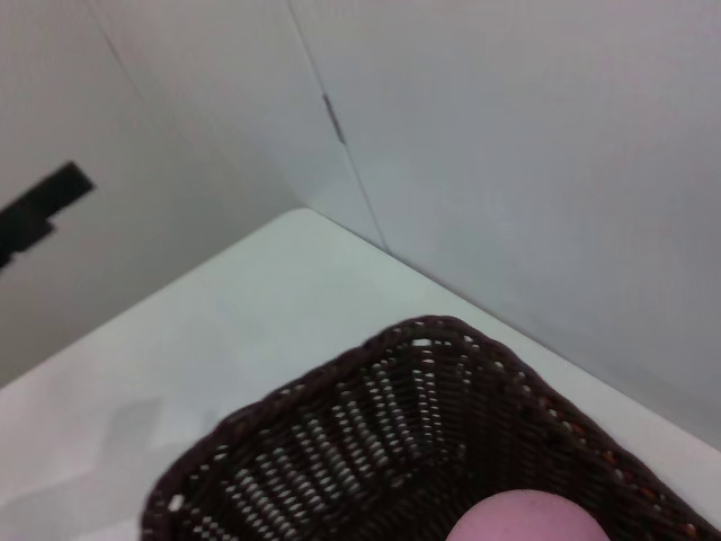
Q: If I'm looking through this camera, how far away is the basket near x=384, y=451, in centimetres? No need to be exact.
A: about 47 centimetres
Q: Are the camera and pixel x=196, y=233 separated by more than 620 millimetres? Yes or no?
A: yes
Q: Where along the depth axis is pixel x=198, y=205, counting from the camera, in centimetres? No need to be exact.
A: about 109 centimetres
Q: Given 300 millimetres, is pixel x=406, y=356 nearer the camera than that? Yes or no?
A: no
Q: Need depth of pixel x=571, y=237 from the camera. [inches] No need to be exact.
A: about 15 inches
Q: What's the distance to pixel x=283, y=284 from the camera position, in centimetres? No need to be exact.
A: about 73 centimetres
